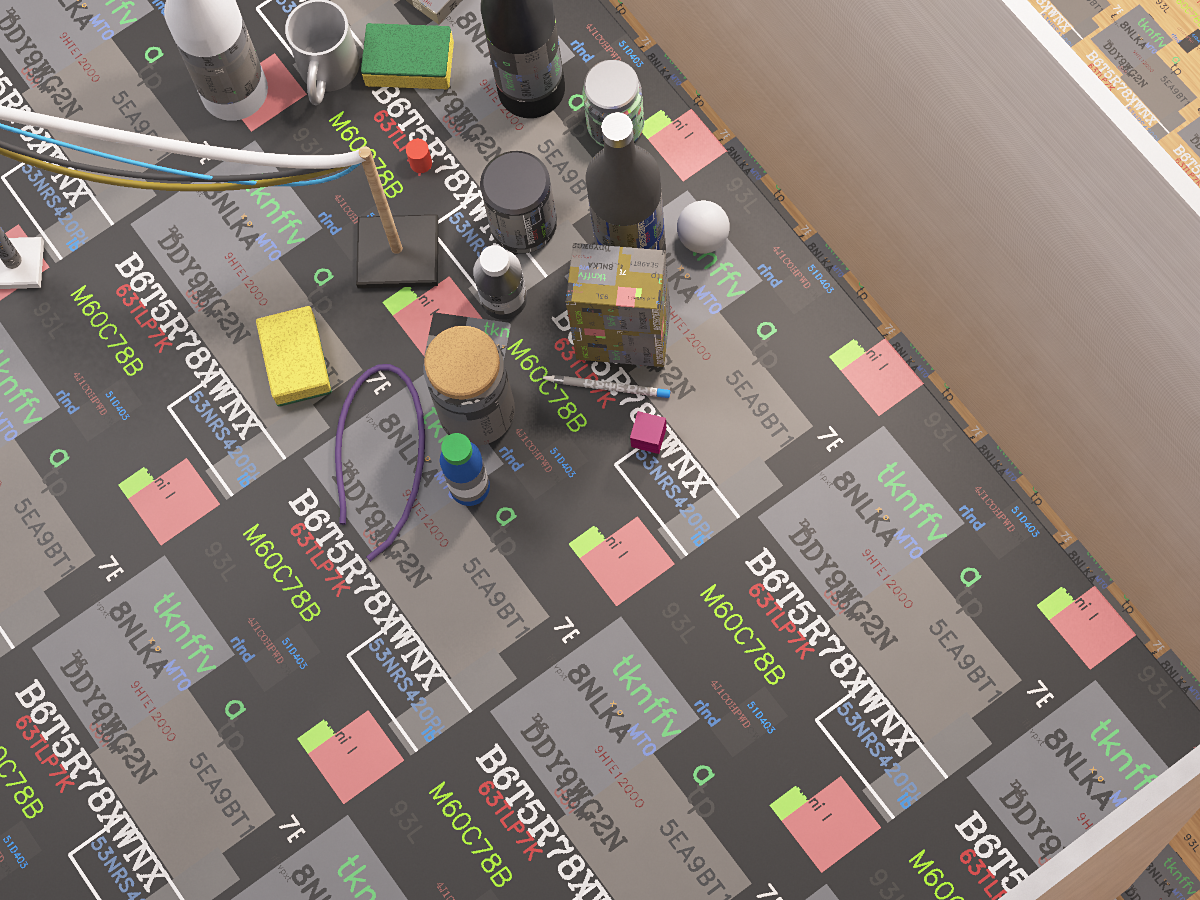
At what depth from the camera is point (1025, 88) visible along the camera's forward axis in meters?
2.649

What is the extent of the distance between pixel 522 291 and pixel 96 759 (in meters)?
0.660

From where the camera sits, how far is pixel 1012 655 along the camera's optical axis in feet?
8.354

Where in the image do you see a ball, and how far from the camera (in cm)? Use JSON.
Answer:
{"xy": [703, 227], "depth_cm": 266.2}

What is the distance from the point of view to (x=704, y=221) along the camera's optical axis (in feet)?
8.734

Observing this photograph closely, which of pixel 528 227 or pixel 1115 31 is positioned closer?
pixel 528 227

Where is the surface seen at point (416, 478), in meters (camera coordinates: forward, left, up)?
(2.638, 0.194, -0.030)

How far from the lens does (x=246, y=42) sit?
2.690 metres

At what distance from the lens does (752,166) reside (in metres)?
3.674

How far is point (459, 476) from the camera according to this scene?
8.349 ft

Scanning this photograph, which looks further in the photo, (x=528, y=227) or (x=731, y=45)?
(x=731, y=45)

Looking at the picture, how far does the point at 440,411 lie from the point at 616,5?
1.362 meters

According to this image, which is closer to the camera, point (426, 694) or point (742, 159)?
point (426, 694)

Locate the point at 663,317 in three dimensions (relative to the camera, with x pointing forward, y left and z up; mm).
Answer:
(2594, -66, 138)

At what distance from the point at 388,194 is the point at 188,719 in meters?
0.618

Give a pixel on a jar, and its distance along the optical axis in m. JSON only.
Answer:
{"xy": [612, 96], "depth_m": 2.669}

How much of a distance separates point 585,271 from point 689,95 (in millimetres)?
1242

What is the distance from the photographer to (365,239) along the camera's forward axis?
2.723 meters

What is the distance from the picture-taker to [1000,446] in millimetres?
3506
